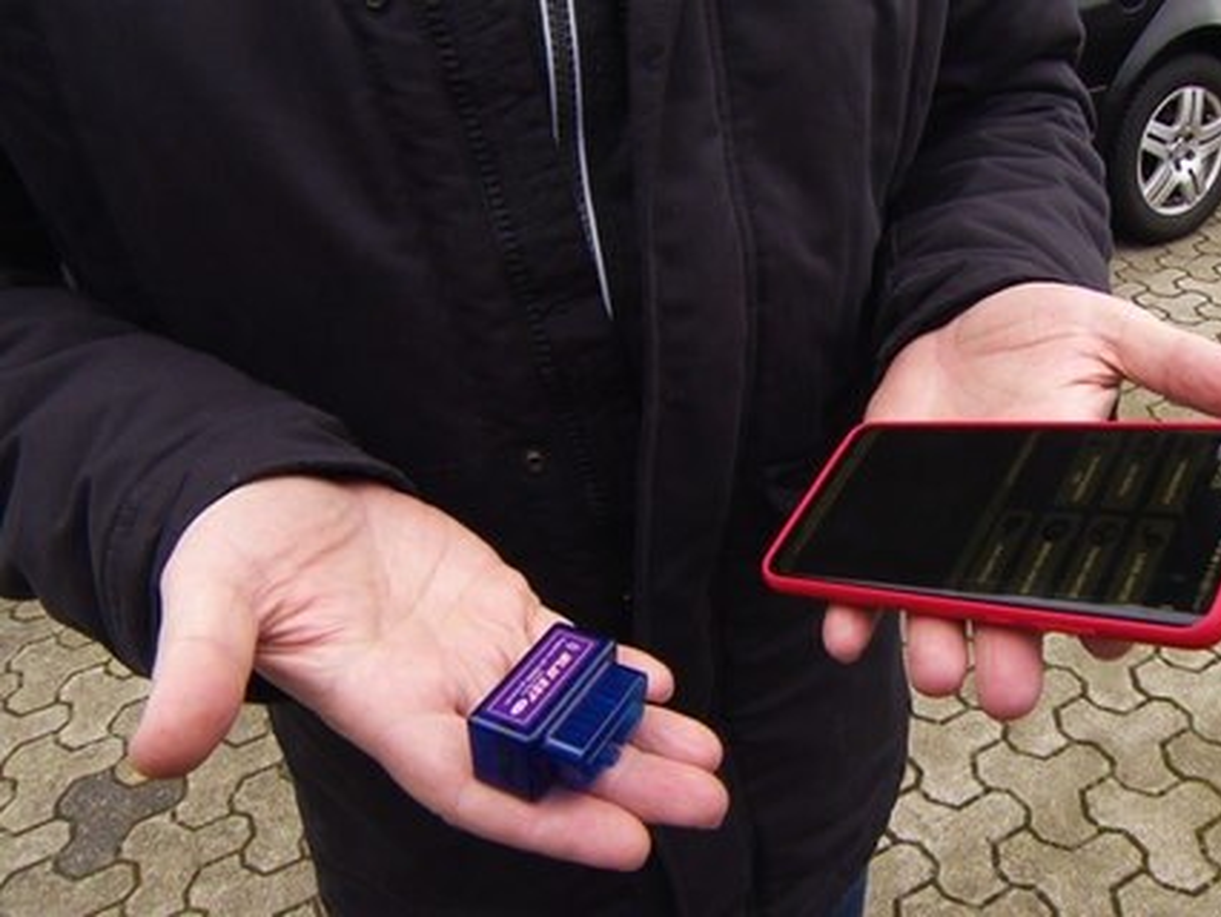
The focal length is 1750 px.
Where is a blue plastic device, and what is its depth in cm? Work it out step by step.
Location: (557, 714)
Edges: (482, 780), (617, 663)
Apparent size = sqrt((617 - 482)**2 + (780 - 663)**2) = 179 px
Physical size ~ 5.1 cm
Distance from the camera = focal length * physical size / apparent size = 1750 * 5.1 / 179 = 49.9 cm
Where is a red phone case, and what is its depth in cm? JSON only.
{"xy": [1061, 617], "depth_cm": 53.8}
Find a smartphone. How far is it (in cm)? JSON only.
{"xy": [1044, 525], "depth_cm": 59.8}
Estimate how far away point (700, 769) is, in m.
0.524
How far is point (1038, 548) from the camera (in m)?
0.586
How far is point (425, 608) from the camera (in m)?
0.527
